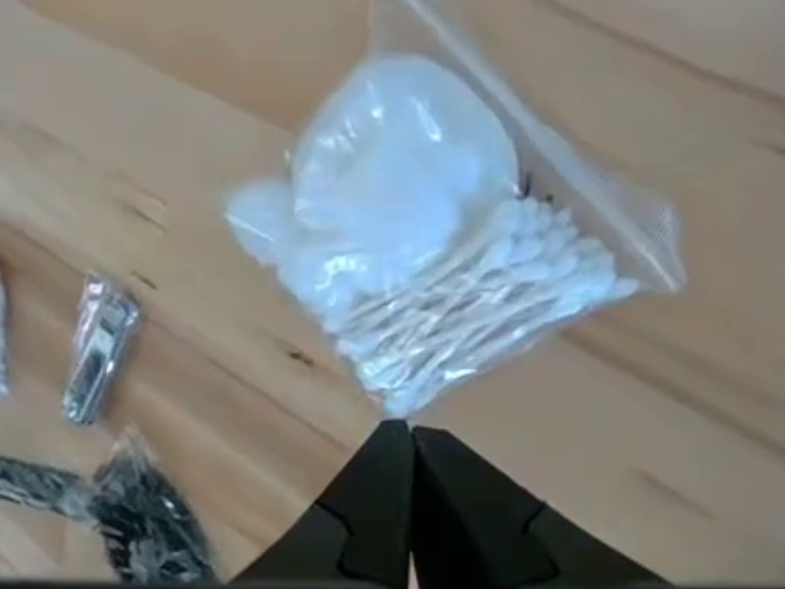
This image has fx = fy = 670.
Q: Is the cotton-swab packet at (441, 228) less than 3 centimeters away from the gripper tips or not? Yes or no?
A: No
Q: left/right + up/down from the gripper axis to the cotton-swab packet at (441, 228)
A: 1.3 centimeters right, 2.2 centimeters up
